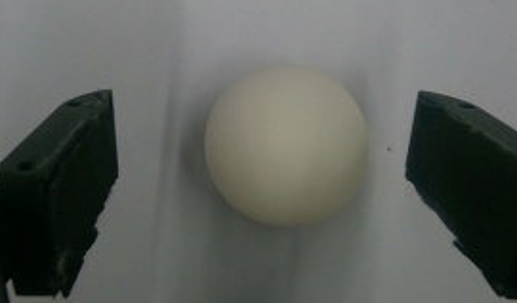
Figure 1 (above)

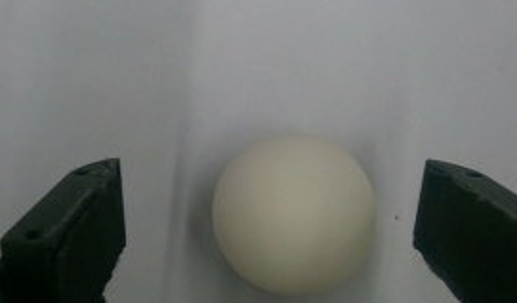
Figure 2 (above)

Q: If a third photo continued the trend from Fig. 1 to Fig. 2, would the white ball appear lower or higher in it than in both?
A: lower
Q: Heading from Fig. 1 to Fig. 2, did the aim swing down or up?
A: up
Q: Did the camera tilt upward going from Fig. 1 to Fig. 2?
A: yes
